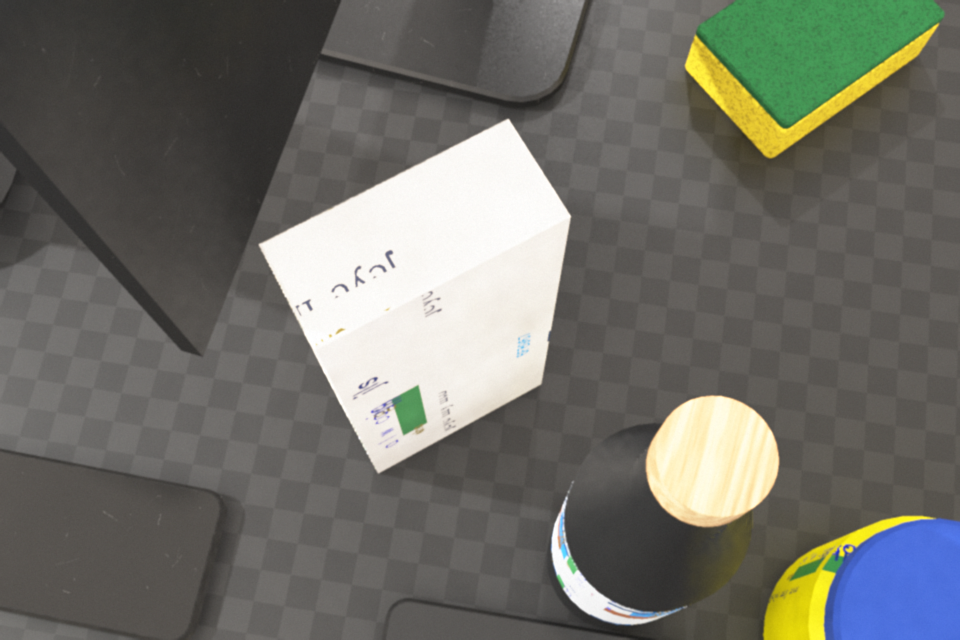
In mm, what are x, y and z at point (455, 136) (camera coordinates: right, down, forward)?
(-12, -93, 555)

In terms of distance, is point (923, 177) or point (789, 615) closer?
point (789, 615)

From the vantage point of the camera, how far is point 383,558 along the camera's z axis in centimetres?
48.8

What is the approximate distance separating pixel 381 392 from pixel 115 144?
147 mm

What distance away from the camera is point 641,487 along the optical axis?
296 mm

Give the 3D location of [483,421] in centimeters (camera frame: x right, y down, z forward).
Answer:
(0.2, 4.7, 50.7)

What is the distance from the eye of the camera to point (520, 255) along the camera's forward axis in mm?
338

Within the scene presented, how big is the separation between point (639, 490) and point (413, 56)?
0.326m

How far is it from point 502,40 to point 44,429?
29.4 cm

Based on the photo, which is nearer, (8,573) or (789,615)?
(789,615)

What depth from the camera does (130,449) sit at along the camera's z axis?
1.654 ft

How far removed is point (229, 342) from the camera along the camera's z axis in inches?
20.49

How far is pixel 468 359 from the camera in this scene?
41.0cm

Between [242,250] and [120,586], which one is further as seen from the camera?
[120,586]

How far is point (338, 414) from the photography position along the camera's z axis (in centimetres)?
50.9

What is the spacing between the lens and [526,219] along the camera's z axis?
0.329 metres

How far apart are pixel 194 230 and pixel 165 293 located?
0.023 metres
